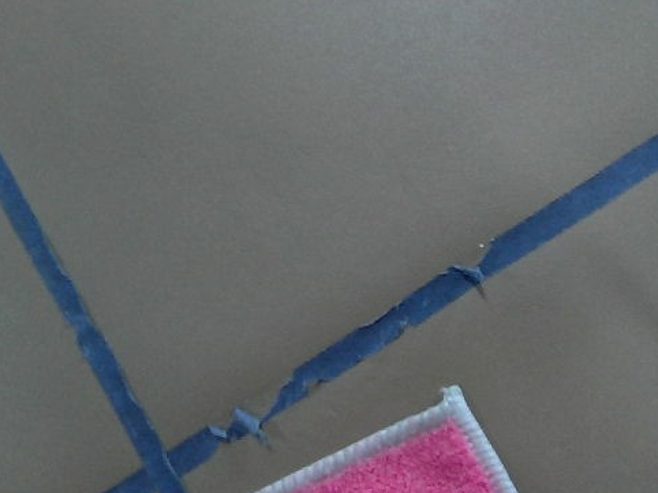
(1) distance from camera to the surface at (149,346) (centimeters)? Reply in plain English.
Solution: As far as I can tell, the surface at (149,346) is 23.5cm from the camera.
(2) Q: distance between the surface at (149,346) and the surface at (231,67) (centimeters)? Reply in plain English.
Solution: The real-world distance between the surface at (149,346) and the surface at (231,67) is approximately 10.6cm.
(3) How far from the camera would you say the surface at (422,49) is (centimeters)? Reply in plain English.
Solution: The z-distance from the camera to the surface at (422,49) is 21.7cm.
(4) Distance, the surface at (422,49) to the surface at (15,12) (centimeters)? Reply in plain English.
Solution: The distance from the surface at (422,49) to the surface at (15,12) is 16.4cm.
